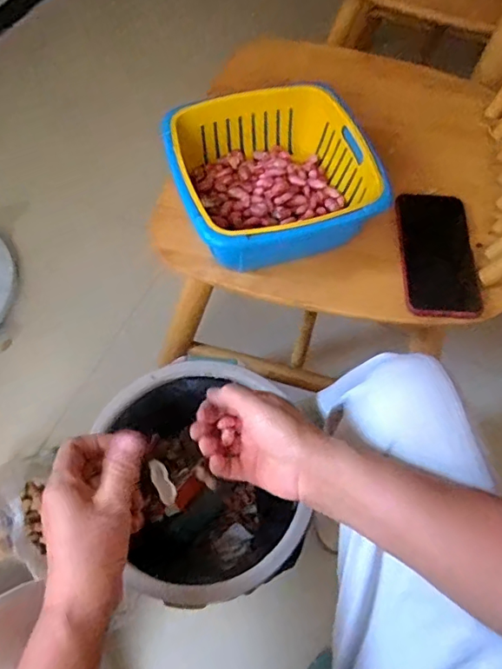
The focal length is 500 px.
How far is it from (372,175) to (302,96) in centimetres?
13.7

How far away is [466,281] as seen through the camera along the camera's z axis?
53.2 centimetres

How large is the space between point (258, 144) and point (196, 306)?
8.94 inches

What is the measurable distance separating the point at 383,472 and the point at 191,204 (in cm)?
29.2

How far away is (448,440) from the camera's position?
0.393 m

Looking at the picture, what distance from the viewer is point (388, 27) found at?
1.199 m

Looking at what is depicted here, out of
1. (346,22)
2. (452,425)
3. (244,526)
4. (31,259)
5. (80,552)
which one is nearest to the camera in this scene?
(80,552)

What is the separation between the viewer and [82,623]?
11.85 inches

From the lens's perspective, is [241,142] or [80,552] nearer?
[80,552]

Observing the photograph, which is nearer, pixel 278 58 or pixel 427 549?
pixel 427 549

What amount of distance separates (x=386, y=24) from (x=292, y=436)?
118.8cm

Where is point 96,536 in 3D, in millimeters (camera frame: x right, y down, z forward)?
(-101, 133, 332)

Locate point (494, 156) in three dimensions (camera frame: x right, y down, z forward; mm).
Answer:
(304, -222, 630)

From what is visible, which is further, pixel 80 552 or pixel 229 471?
pixel 229 471

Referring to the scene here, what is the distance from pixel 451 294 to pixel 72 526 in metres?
0.427

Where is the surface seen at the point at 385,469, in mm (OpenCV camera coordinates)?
(97, 98, 364)

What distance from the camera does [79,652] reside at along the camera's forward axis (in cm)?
29.5

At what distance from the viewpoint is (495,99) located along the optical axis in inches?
25.54

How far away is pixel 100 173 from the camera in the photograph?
4.011 feet

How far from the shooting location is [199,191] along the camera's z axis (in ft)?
1.832

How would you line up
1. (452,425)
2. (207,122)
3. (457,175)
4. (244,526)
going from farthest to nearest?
(244,526)
(457,175)
(207,122)
(452,425)

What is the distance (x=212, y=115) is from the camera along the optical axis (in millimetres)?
557

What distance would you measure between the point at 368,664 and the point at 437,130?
583mm
